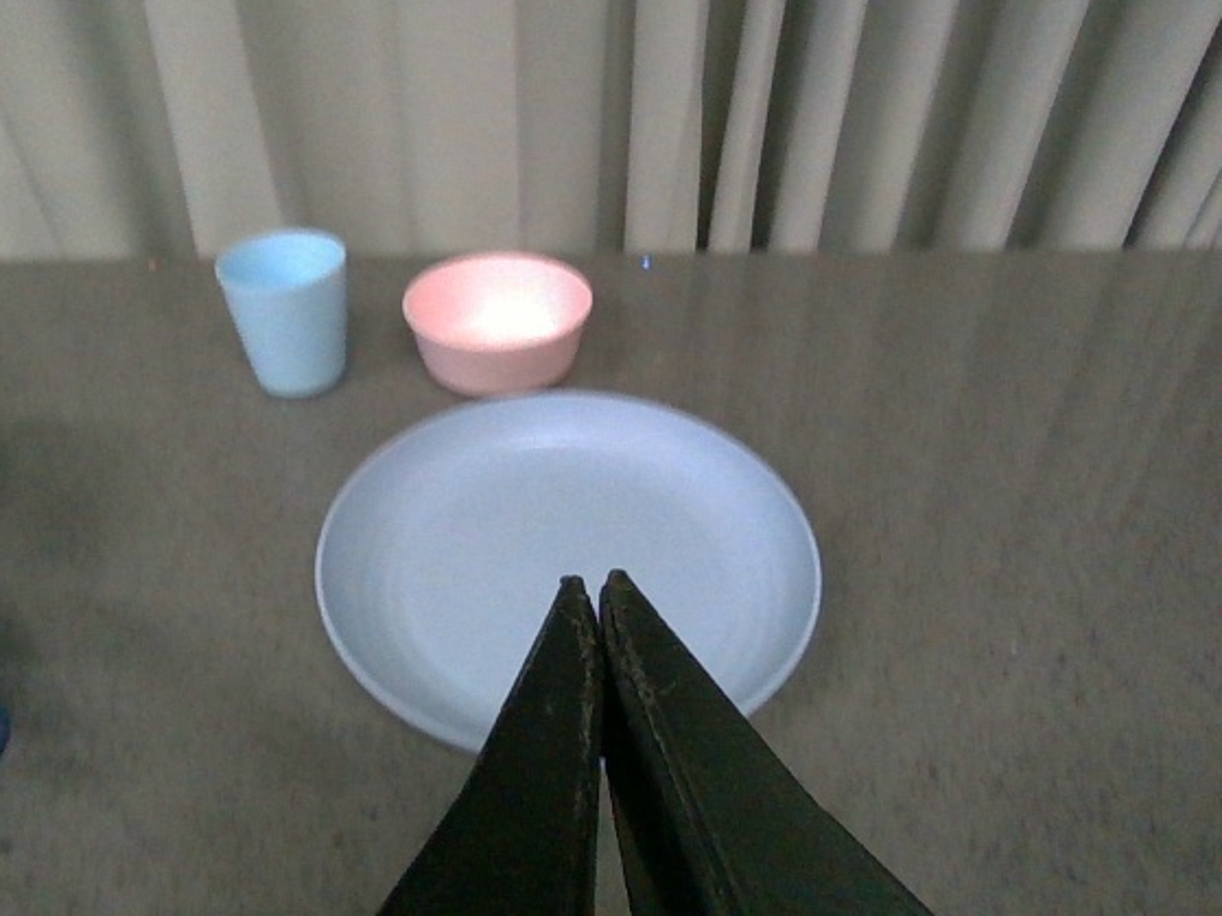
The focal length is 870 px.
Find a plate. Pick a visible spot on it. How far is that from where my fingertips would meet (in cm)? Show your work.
Where the fingertips would meet: at (591, 597), depth ≈ 10.0 cm
Plate: at (495, 499), depth ≈ 44.7 cm
Ahead = object depth - fingertip depth = 44.7 - 10.0 = 34.7 cm
Right of the fingertips ≈ -2.2 cm
Down from the fingertips ≈ 2.8 cm
Total distance = √(ahead² + right² + down²) = √(34.7² + (-2.2)² + 2.8²) = 34.9 cm
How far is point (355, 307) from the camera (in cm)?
63.5
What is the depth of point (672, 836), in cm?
6.9
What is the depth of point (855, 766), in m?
0.331
